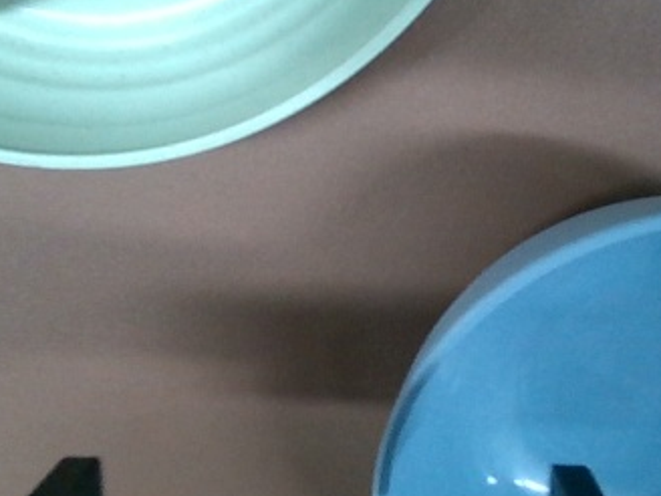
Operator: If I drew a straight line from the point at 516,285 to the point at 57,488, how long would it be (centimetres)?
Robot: Measured in 3D, the distance from the point at 516,285 to the point at 57,488 is 9.1 cm.
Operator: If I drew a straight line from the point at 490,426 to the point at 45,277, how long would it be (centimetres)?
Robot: Measured in 3D, the distance from the point at 490,426 to the point at 45,277 is 12.6 cm.
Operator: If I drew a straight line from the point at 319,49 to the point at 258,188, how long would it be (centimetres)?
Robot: Measured in 3D, the distance from the point at 319,49 to the point at 258,188 is 4.7 cm.
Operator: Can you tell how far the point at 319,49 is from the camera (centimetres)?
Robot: The camera is separated from the point at 319,49 by 16.5 cm.
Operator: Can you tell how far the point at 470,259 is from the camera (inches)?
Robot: Looking through the camera, the point at 470,259 is about 8.0 in away.
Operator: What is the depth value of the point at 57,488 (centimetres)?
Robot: The point at 57,488 appears at a camera distance of 14.1 cm.
